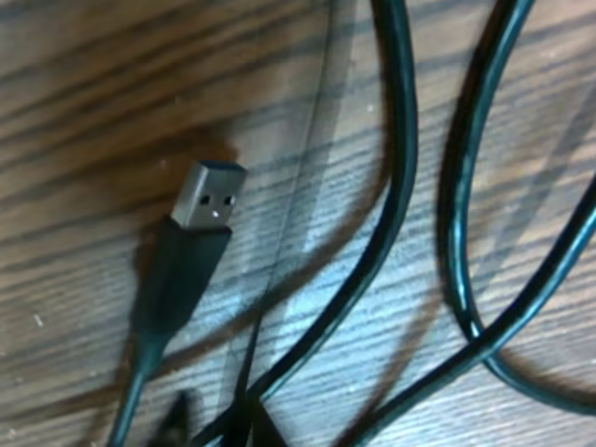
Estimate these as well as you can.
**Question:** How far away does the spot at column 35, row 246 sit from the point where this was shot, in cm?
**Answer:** From the viewpoint of this photo, the spot at column 35, row 246 is 9.8 centimeters away.

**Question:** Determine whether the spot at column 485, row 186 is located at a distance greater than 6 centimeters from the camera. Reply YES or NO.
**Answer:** YES

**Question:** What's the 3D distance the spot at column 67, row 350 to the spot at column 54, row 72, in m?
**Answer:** Going straight from the spot at column 67, row 350 to the spot at column 54, row 72 covers 0.064 meters.

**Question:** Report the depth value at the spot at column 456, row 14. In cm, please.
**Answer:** Relative to the camera, the spot at column 456, row 14 sits at a depth of 9.3 centimeters.

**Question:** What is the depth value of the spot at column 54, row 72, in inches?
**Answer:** The camera is separated from the spot at column 54, row 72 by 3.3 inches.

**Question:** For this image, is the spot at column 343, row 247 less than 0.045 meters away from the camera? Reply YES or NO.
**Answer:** NO

